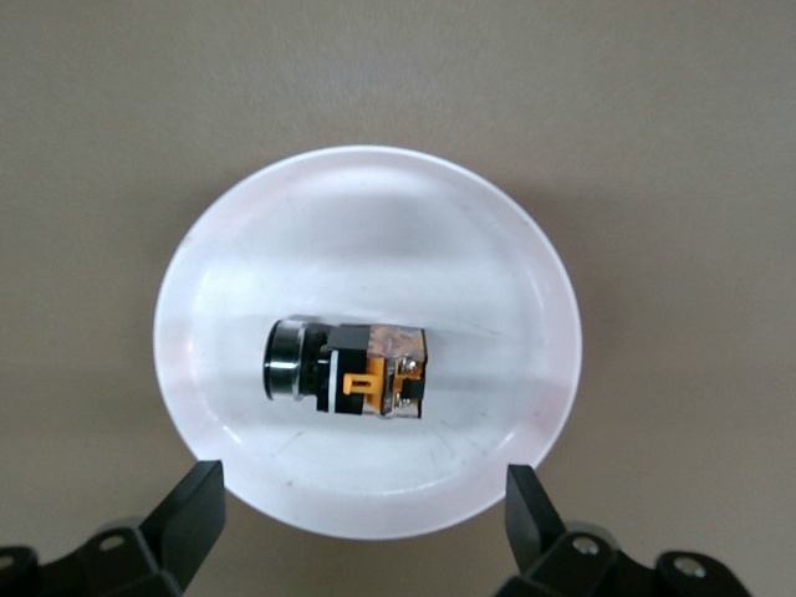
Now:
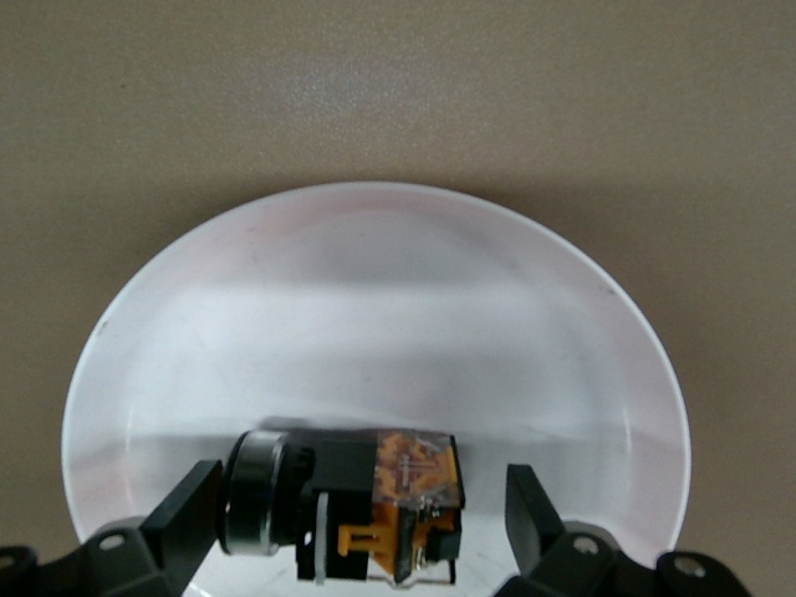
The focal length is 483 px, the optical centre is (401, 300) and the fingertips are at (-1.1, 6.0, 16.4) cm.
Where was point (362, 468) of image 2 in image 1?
[360, 341]
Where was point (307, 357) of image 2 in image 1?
[322, 271]
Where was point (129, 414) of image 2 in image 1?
[197, 311]
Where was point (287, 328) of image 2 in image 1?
[309, 250]
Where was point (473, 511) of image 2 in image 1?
[438, 386]
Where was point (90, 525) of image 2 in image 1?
[169, 378]
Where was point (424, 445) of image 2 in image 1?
[403, 334]
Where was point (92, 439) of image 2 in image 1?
[173, 324]
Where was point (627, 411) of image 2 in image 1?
[543, 314]
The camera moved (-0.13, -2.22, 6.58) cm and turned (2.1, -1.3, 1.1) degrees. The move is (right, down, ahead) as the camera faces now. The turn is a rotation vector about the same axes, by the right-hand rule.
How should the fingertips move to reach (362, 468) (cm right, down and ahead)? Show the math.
Same point in image 1: (360, 341)
Lens distortion: small
With the camera's turn undone = (360, 341) rotated by (-2.1, 1.3, -1.1) degrees = (372, 359)
Shift in y = 359 - 468 = -109 px
Pixels from centre = 359 - 300 = 59 px
Depth = (focal length * move down - pixels from centre * move ahead) / shift = (483 * (-2.22) - 59 * 6.58) / (-109) = (-1072.26 - 388.22) / (-109) = -1460.48 / (-109) = 13.4 cm
Right of the camera = (x - centre x) * depth / focal length = (362 - 401) * 13.4 / 483 = -1.1 cm
Down from the camera = (y - centre y) * depth / focal length = (468 - 300) * 13.4 / 483 = 4.7 cm
Offset = (right, down, depth) - fingertips = (-1.1, 4.7, 13.4) - (-1.1, 6.0, 16.4) = (0.0, -1.3, -3.0) cm
Would closing now pinch that exact spot? maybe
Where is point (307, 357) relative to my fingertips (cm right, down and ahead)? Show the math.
Same point in image 1: (322, 271)
Lens distortion: small
With the camera's turn undone = (322, 271) rotated by (-2.1, 1.3, -1.1) degrees = (333, 290)
Shift in y = 290 - 357 = -67 px
Pixels from centre = 290 - 300 = -10 px
Depth = (focal length * move down - pixels from centre * move ahead) / shift = (483 * (-2.22) - (-10) * 6.58) / (-67) = (-1072.26 - (-65.8)) / (-67) = -1006.46 / (-67) = 15.0 cm
Right of the camera = (x - centre x) * depth / focal length = (307 - 401) * 15.0 / 483 = -2.9 cm
Down from the camera = (y - centre y) * depth / focal length = (357 - 300) * 15.0 / 483 = 1.8 cm
Offset = (right, down, depth) - fingertips = (-2.9, 1.8, 15.0) - (-1.1, 6.0, 16.4) = (-1.8, -4.2, -1.4) cm
Would closing now pinch that exact spot? no
